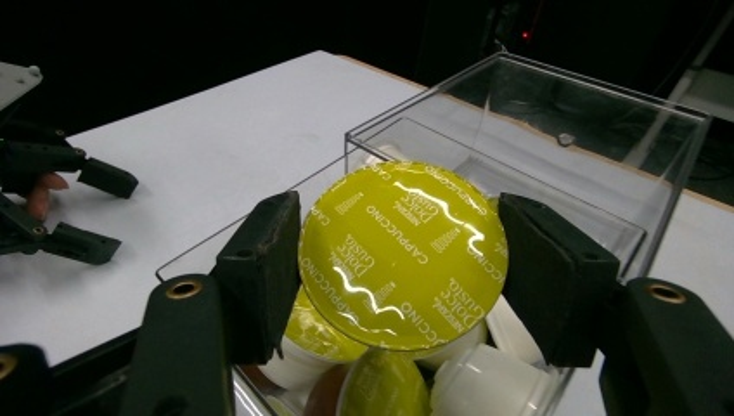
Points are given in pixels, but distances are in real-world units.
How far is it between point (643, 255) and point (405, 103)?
15.1 centimetres

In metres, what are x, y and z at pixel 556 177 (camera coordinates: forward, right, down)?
(0.344, 0.174, -0.027)

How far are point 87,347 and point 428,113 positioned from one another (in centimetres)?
26.8

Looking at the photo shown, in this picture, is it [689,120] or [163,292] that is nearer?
[163,292]

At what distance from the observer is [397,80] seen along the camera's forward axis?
1.733 ft

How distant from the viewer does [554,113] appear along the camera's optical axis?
1.020ft

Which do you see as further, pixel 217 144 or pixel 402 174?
pixel 217 144

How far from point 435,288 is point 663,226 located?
0.15 metres

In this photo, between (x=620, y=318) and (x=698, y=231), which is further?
(x=698, y=231)

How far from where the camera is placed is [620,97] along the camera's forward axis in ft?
0.89

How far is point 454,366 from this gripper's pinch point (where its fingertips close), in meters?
0.06

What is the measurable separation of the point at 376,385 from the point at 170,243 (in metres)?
0.23

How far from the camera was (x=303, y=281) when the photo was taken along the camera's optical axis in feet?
0.27

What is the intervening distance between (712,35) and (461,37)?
0.86m

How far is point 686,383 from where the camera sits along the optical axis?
48mm

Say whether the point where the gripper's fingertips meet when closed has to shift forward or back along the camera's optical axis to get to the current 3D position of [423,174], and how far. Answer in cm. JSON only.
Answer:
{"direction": "back", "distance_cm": 2.2}

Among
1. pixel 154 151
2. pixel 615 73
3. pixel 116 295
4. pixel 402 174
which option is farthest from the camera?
pixel 615 73

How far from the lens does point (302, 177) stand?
0.36 metres

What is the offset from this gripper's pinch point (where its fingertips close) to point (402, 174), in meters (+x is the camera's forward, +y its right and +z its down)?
(-0.021, 0.000, -0.015)

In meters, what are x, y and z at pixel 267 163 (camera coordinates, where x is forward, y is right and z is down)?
(0.375, -0.099, -0.044)

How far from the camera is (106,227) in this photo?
0.995 ft

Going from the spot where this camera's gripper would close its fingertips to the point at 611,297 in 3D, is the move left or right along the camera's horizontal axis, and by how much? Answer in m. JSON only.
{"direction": "right", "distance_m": 0.036}

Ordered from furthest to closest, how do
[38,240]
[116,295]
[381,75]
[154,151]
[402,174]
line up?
[381,75] > [154,151] > [116,295] > [38,240] > [402,174]

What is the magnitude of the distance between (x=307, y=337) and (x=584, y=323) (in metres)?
0.11

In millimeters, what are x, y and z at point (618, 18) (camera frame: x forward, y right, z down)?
(1303, 881, -661)

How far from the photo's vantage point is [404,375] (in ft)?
0.47

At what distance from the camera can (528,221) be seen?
0.267 feet
